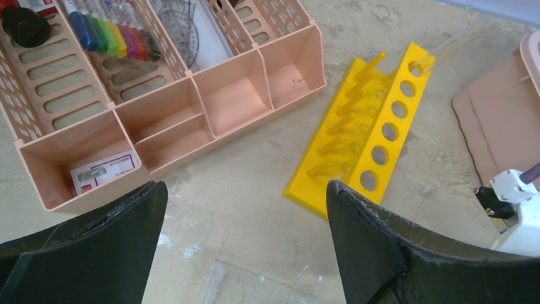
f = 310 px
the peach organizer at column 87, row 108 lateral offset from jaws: Left: 200mm.
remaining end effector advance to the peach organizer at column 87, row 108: 188mm.
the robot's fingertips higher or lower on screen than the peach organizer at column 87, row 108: Lower.
